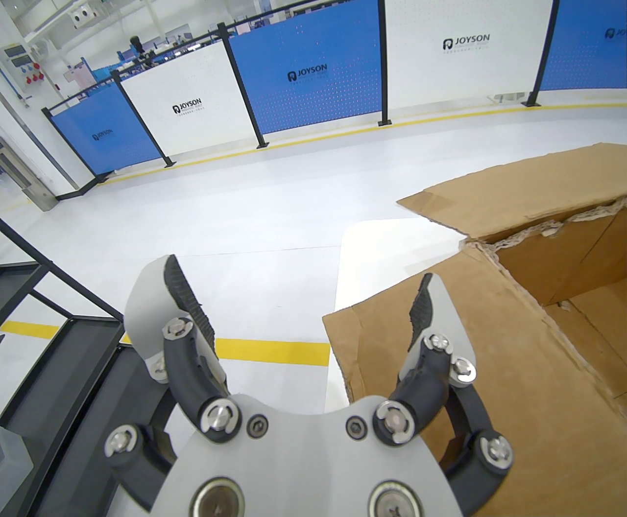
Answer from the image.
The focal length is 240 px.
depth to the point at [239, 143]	287.9 centimeters
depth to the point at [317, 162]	217.2 centimeters
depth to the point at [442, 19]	178.9 centimeters
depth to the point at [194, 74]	231.0 centimeters
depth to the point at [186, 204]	216.4 centimeters
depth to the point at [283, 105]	246.4 centimeters
